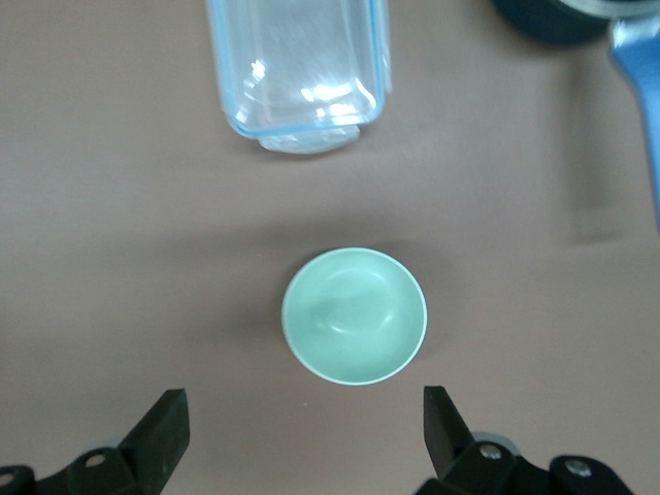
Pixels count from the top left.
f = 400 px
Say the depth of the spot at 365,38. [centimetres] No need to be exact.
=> The camera sees the spot at 365,38 at a depth of 33 centimetres.
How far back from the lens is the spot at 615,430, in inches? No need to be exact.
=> Measured from the camera, the spot at 615,430 is 17 inches away.
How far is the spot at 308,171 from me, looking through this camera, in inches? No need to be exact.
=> The spot at 308,171 is at a depth of 16 inches.
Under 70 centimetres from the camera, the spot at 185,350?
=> Yes.
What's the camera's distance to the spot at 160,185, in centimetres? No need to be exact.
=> From the lens, the spot at 160,185 is about 41 centimetres away.
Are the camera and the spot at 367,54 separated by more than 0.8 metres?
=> No.
